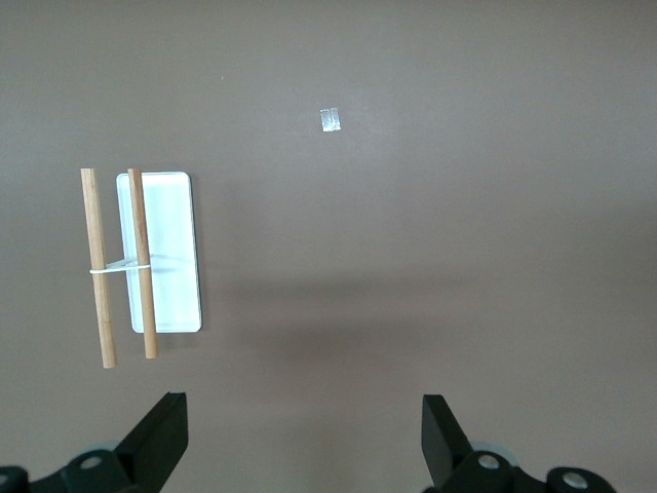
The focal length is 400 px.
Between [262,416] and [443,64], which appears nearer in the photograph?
[443,64]

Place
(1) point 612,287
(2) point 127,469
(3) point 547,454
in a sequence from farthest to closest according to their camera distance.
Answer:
(3) point 547,454, (1) point 612,287, (2) point 127,469

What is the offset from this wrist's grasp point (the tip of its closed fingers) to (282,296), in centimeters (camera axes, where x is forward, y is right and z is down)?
(44.0, -6.4, 0.6)

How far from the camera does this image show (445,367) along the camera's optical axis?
24.16 inches

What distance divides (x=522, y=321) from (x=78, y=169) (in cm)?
70.1

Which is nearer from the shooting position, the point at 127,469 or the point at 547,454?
the point at 127,469

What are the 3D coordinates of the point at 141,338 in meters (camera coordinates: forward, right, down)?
(0.620, -0.298, 0.137)

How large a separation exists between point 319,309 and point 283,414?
0.183 m

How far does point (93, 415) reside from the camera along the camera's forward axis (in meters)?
0.642

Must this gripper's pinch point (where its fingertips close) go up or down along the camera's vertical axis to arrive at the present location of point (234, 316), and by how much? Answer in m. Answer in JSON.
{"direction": "down", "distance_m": 0.039}

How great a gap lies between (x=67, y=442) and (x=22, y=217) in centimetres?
37.2

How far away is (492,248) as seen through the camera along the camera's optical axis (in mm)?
585

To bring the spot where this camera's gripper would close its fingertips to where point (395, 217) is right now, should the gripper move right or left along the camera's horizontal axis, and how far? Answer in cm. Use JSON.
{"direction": "right", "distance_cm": 10.4}

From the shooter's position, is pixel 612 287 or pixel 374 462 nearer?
pixel 612 287

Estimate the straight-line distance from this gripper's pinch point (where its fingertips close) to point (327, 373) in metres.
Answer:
0.474

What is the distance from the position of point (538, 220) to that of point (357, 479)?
19.54 inches

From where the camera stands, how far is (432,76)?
0.552 m

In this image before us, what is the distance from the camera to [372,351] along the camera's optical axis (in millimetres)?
613

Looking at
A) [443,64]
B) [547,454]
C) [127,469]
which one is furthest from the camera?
[547,454]

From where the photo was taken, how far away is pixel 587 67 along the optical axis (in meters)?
0.545

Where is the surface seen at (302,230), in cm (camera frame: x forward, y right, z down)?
(58.8, -4.3, -3.0)

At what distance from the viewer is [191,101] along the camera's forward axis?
0.565 meters

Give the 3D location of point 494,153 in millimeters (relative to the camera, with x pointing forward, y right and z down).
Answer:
(565, 232, -139)

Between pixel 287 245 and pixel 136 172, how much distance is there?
0.735 ft

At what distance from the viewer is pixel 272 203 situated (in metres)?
0.584

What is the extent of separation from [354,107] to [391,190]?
0.128m

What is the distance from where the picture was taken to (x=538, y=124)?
0.558 m
